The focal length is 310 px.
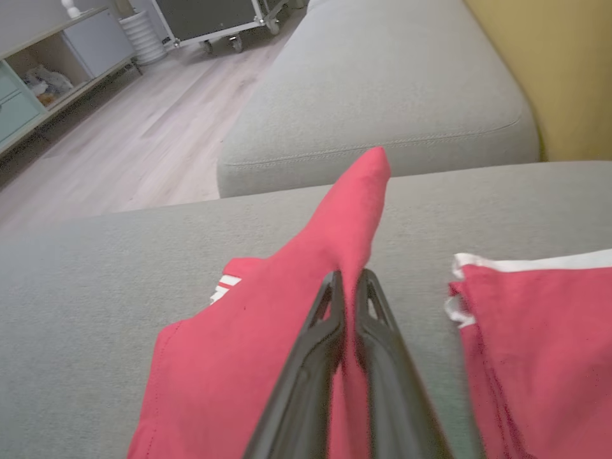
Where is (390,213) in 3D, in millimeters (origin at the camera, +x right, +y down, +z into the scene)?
(84, -16, 308)

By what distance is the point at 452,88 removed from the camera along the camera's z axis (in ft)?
1.645

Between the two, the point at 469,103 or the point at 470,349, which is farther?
the point at 469,103

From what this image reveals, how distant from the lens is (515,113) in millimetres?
445

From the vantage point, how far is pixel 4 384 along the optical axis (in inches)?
11.57

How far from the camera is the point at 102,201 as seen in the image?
1390 millimetres

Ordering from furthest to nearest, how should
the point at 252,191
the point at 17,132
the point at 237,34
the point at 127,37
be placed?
the point at 127,37
the point at 237,34
the point at 17,132
the point at 252,191

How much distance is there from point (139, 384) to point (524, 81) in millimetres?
674

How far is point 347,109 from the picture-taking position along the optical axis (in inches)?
21.11

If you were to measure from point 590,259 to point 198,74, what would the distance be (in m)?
2.560

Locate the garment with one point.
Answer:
[346, 230]

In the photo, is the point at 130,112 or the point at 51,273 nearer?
the point at 51,273

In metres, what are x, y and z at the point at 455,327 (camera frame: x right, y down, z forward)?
(0.104, 0.068, 0.204)

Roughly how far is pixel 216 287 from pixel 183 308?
0.033 meters

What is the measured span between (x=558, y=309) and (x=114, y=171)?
5.771 ft

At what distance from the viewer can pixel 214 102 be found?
1.830 m

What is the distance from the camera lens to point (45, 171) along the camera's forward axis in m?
1.847

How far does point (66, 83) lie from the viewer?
7.729 feet
